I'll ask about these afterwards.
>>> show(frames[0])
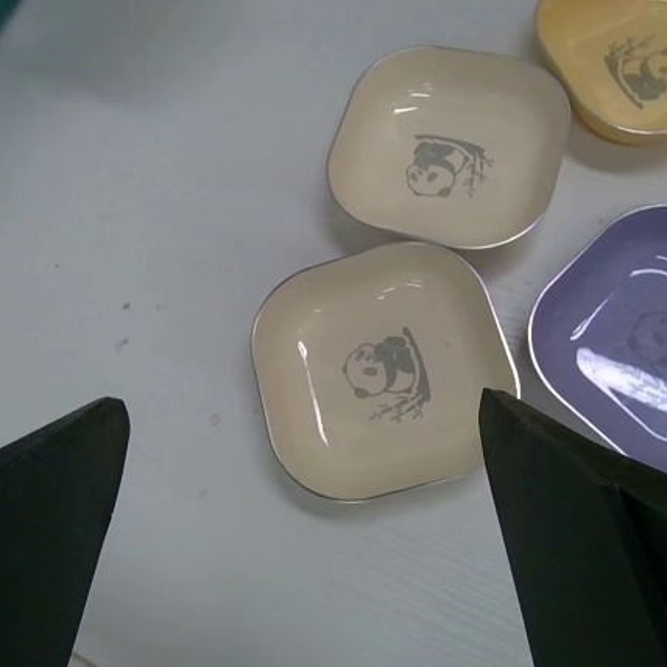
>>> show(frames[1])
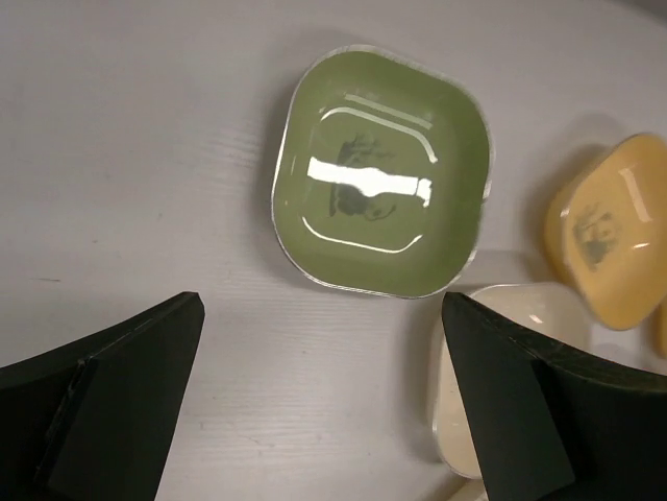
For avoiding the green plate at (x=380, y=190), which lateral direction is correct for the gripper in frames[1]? Left.
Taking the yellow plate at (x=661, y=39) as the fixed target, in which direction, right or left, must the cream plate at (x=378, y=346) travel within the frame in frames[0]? Right.
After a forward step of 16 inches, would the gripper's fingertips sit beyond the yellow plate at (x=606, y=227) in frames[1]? Yes.
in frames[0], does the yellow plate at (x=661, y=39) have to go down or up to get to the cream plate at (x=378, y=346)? Down.
